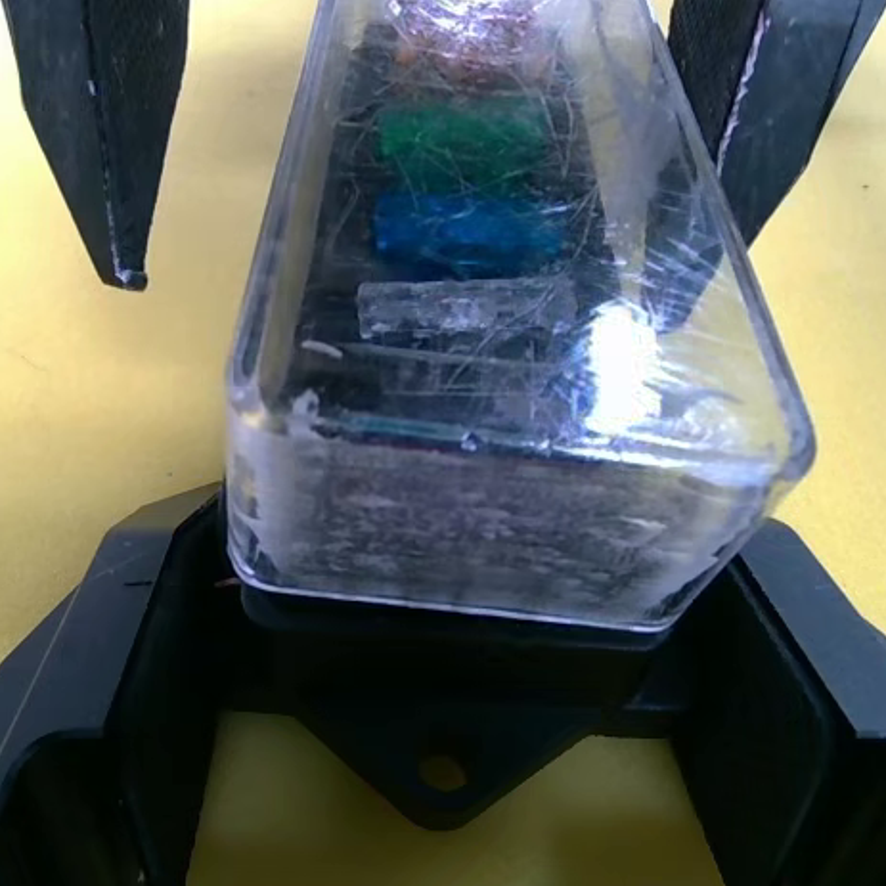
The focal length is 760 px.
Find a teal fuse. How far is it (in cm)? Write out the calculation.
Pixel: (452, 236)
Endpoints: (374, 230), (561, 244)
Apparent span = √((561 - 374)² + (244 - 230)²) = 188 px
True span ≈ 1.7 cm
Depth = focal length · true span / apparent span = 760 · 1.7 / 188 = 6.9 cm
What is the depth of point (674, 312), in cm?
6.3
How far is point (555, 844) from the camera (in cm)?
8.1
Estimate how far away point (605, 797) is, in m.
0.083
